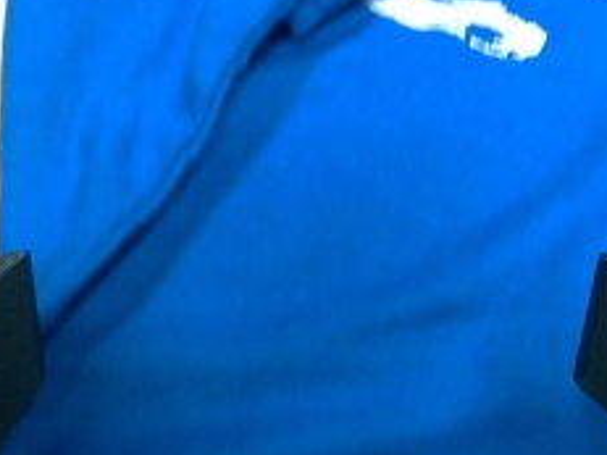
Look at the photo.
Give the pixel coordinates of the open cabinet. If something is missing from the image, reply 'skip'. skip
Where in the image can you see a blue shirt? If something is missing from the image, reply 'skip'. [384, 245]
